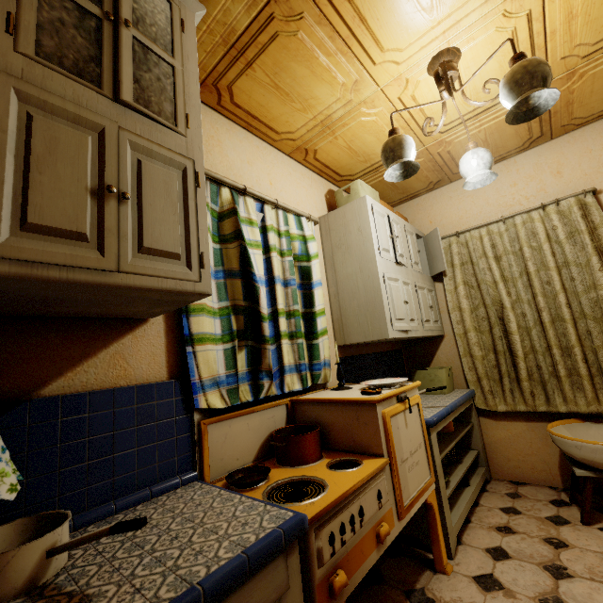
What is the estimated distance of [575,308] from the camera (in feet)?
7.99

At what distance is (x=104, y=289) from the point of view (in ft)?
2.79

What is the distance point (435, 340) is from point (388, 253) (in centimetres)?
131

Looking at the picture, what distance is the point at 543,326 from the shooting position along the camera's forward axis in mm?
2545

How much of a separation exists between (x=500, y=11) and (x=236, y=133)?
1.60 meters

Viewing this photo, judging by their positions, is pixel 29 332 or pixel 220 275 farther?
pixel 220 275

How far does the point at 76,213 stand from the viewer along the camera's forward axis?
2.59 ft

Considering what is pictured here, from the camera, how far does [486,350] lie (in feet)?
9.34

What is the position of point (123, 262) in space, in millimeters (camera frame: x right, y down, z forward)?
(-510, -112, 866)

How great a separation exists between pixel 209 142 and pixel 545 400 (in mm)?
3236

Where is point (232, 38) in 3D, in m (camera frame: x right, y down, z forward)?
(-0.35, -1.35, 1.54)

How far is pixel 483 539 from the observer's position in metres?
1.97

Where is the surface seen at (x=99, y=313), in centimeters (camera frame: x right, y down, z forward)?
(-76, 4, 114)

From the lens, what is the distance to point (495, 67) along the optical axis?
1.88m

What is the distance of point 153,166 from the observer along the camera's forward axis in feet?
3.27

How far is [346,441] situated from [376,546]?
0.45 meters

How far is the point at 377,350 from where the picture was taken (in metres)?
2.96

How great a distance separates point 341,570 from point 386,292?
5.35 feet

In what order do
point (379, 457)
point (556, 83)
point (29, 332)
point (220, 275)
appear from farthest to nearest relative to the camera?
point (556, 83)
point (220, 275)
point (379, 457)
point (29, 332)

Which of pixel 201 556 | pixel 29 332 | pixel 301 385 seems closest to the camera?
pixel 201 556

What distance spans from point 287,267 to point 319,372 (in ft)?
2.47

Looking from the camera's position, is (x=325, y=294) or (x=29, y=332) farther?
(x=325, y=294)

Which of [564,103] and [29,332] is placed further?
[564,103]
